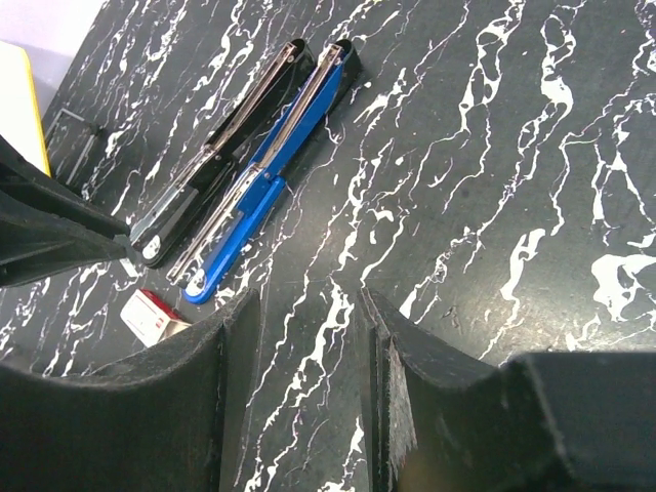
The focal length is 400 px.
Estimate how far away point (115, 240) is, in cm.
29.3
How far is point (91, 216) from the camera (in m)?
0.281
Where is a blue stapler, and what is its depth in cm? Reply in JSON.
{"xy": [267, 174], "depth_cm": 37.4}
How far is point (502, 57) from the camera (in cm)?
31.5
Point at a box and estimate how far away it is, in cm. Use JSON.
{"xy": [154, 313], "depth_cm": 40.6}
